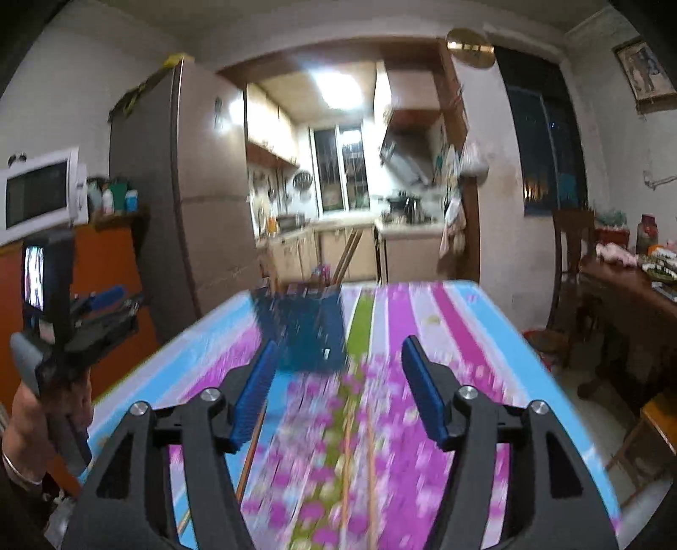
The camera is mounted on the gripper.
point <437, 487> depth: 0.181 m
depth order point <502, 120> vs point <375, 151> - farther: Point <375, 151>
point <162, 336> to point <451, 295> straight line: 1.255 m
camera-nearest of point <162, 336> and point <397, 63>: Point <162, 336>
